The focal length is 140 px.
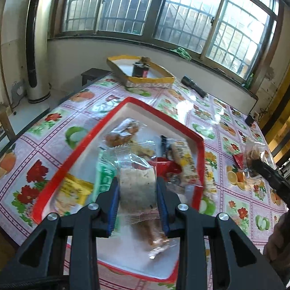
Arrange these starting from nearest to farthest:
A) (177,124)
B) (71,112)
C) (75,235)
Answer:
(75,235), (71,112), (177,124)

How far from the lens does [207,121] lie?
0.46 m

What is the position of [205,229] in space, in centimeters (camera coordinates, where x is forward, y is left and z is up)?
(6.1, -3.5, -4.8)

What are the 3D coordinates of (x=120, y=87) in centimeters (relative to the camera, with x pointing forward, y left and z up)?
(37.6, 7.0, 17.0)

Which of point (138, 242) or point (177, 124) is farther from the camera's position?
point (177, 124)

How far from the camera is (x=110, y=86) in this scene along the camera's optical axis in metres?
0.36

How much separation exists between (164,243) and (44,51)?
1982 mm

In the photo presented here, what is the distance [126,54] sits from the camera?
117.3 cm

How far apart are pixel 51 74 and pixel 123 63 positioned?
1.62 meters

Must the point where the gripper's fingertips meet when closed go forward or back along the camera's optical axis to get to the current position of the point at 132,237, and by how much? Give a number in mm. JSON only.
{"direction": "forward", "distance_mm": 22}

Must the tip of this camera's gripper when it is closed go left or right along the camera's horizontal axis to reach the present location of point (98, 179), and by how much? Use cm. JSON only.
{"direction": "left", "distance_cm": 5.3}

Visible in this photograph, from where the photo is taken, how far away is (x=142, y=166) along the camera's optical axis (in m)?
0.12

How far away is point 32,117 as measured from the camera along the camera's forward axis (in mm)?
1194

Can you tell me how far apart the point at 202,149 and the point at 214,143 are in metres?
0.13

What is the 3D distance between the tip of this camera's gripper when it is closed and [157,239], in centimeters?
9.0

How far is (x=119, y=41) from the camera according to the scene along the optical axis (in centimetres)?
109.6

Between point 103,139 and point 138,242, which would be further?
point 103,139

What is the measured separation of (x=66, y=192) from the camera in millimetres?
148

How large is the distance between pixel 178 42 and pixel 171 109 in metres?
1.28

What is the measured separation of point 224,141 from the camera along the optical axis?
400 mm

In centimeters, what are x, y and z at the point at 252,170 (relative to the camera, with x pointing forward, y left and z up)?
(16.9, -17.6, -4.0)

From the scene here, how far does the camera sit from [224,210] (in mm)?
231

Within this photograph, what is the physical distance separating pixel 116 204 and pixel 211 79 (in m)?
1.44

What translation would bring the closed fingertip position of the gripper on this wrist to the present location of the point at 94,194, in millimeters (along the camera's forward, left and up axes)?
(24, 54, -25)

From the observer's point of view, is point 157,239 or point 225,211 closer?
point 157,239

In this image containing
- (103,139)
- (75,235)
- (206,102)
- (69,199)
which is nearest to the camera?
(75,235)

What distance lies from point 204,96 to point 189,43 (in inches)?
39.45
